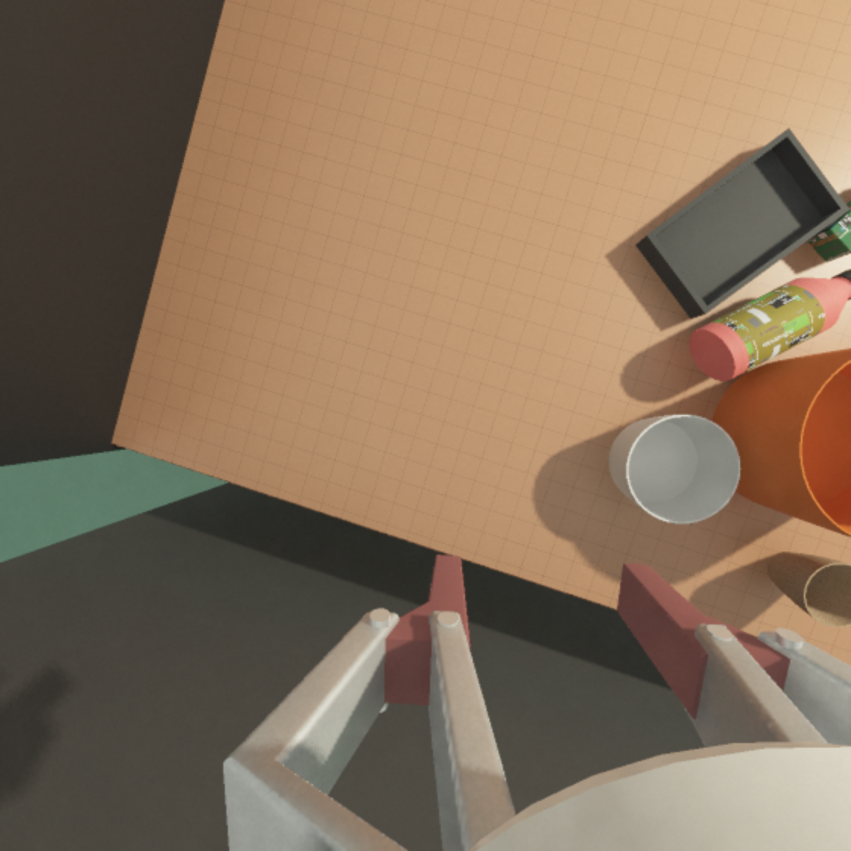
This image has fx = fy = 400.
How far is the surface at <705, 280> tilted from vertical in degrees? 90°
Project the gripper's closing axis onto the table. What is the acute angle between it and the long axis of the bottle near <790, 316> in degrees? 30°
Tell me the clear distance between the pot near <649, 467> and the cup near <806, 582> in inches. 4.4 in
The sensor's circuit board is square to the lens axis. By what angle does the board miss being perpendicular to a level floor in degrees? 85°
